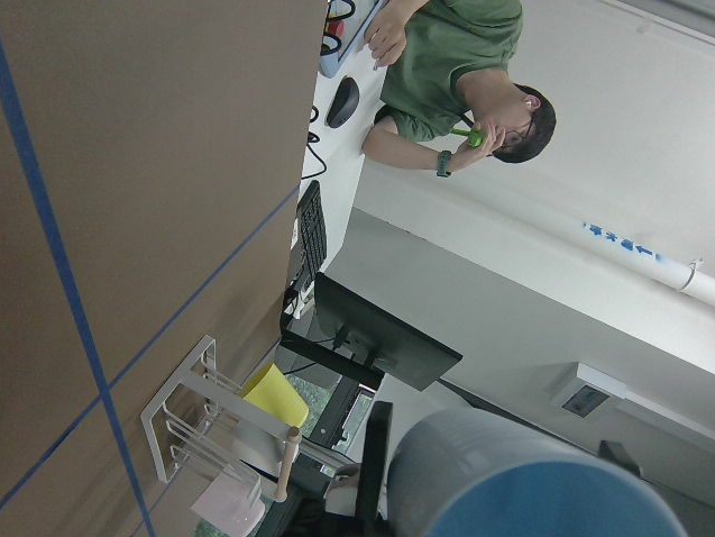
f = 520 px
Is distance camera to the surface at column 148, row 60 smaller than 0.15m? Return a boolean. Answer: False
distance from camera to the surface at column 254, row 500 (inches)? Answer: 26.1in
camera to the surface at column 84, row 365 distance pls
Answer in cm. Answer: 45.1cm
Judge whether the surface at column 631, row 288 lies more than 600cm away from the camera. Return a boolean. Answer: False
